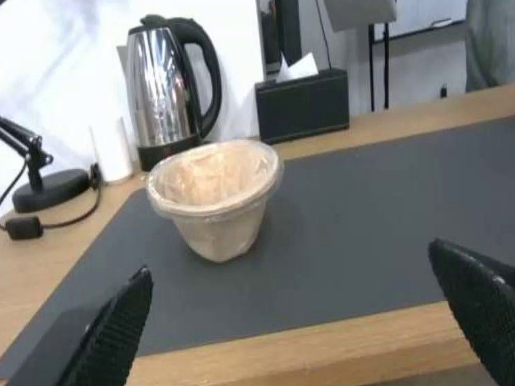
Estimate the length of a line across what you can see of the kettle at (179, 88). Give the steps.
Physical span ≈ 20.0 cm
Edge pixels: (127, 95), (221, 83)
Span in pixels = sqrt((221 - 127)^2 + (95 - 83)^2) = 95 px
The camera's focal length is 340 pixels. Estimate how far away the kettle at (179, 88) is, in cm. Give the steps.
Depth = focal length * physical span / span in pixels = 340 * 20.0 / 95 = 71.6 cm
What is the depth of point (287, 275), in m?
0.317
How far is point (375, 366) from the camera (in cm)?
22.2
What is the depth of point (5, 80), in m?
0.815
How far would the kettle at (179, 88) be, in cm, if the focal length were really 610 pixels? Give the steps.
Depth = focal length * physical span / span in pixels = 610 * 20.0 / 95 = 128.4 cm
